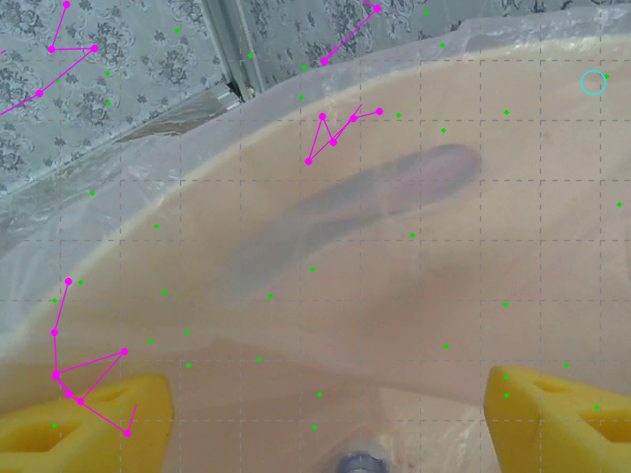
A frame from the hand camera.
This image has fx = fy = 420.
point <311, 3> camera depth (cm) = 37.3
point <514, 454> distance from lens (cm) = 8.0
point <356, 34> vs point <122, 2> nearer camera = point <356, 34>
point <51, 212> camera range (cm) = 49.8
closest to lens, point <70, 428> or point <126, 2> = point <70, 428>
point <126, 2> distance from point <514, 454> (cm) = 56.3
